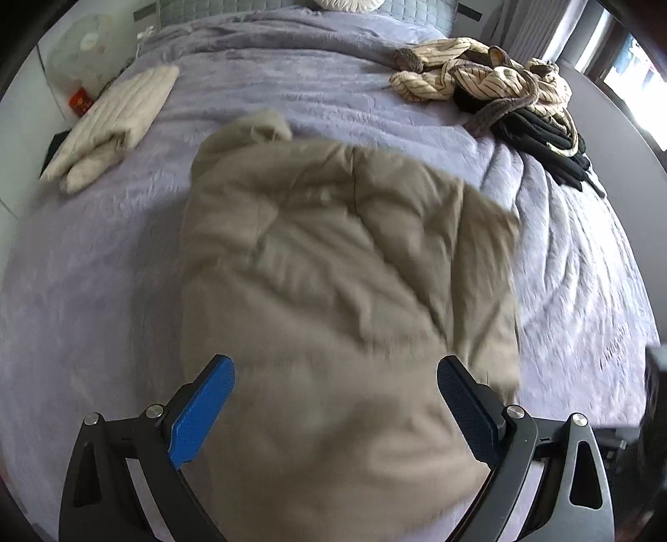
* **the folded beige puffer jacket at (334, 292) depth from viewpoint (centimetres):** 15.8
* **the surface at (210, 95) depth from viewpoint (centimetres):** 36.0
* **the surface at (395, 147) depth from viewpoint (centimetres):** 37.2
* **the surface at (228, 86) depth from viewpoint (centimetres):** 37.5
